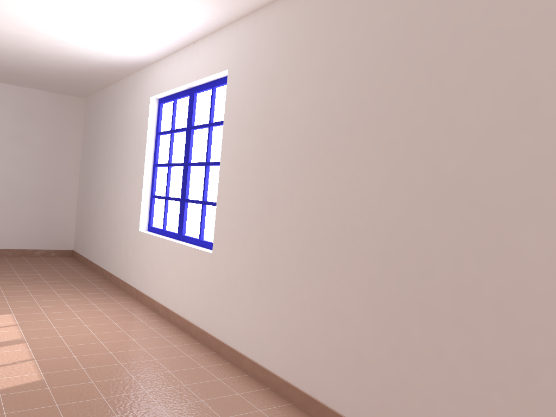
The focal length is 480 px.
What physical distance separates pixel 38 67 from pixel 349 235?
16.1ft

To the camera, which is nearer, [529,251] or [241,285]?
[529,251]

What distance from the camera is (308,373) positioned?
8.88 feet

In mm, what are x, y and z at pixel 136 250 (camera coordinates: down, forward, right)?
(449, 5201, -1534)

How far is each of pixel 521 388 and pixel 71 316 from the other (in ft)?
12.0

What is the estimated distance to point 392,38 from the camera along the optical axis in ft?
7.71

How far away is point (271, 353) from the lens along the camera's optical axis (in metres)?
3.01

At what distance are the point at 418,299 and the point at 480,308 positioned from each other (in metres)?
0.29

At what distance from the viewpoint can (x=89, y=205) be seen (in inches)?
273

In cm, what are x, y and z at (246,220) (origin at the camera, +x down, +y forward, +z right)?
(9, 336, -22)

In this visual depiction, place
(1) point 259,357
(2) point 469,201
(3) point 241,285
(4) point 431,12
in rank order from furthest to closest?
(3) point 241,285, (1) point 259,357, (4) point 431,12, (2) point 469,201

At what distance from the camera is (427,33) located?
7.15 ft

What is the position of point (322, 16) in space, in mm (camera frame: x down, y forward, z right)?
(-1120, 2809, 258)

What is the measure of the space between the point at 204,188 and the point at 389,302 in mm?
2302

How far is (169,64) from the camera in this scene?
15.5 ft

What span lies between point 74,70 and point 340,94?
432 cm

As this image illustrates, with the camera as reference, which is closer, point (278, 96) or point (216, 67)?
point (278, 96)

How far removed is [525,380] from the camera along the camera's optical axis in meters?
1.72

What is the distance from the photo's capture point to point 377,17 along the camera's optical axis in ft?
8.01

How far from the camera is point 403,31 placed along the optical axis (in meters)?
2.30

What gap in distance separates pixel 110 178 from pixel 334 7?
14.1 feet

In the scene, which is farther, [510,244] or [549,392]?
[510,244]

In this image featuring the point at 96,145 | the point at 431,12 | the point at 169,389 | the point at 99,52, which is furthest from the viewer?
the point at 96,145
